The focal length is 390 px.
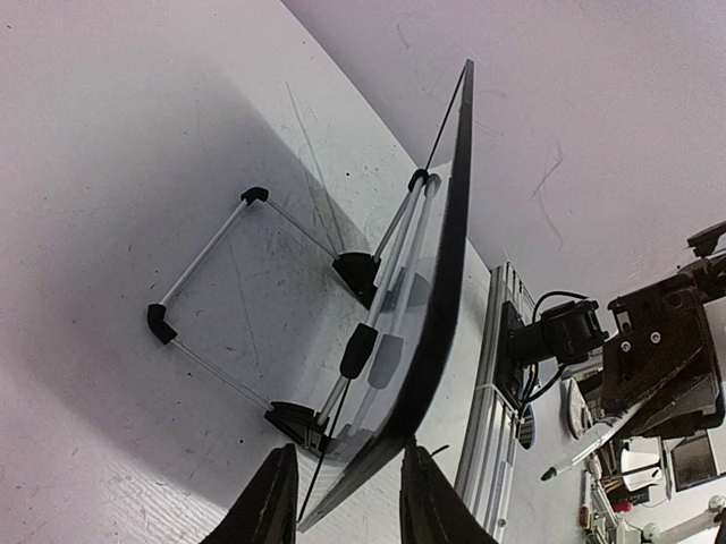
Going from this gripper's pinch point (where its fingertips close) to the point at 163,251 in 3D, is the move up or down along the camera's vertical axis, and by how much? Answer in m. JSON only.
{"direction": "up", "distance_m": 0.061}

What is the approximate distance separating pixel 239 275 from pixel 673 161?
2.222ft

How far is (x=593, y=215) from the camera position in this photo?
0.585 metres

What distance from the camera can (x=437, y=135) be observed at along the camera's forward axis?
0.615 metres

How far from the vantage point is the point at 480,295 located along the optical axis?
1.982 feet

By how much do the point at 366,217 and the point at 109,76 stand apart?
0.309 meters

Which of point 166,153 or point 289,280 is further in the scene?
point 289,280

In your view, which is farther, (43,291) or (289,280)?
(289,280)

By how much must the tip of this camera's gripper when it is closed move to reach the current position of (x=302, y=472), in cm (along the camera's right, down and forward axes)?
(-3.6, 9.3, 14.9)

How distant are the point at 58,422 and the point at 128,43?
1.043ft

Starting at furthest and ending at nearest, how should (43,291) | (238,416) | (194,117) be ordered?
(194,117)
(238,416)
(43,291)

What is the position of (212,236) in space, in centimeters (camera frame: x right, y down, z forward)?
(-10.5, -2.1, 27.6)

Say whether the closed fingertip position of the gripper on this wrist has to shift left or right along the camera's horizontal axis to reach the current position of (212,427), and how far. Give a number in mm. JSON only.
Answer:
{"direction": "left", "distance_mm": 87}

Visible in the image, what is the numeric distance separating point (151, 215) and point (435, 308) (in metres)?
0.235

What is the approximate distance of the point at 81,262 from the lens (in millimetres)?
192

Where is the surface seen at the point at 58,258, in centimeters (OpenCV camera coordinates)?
(-17.3, -0.3, 18.1)

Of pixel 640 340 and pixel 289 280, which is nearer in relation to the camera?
pixel 640 340

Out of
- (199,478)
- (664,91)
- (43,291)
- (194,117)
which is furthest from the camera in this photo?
(664,91)

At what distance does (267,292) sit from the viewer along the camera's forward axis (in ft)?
0.959

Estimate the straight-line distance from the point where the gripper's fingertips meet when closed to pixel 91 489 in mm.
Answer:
159

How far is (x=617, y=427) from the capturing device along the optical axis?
135 mm

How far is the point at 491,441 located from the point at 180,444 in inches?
14.67

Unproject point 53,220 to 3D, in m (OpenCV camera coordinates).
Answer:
(-0.182, -0.027, 0.186)

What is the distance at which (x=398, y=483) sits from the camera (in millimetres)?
305

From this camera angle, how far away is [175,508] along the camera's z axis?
0.566 ft

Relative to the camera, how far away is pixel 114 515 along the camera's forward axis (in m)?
0.146

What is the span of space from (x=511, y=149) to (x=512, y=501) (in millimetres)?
532
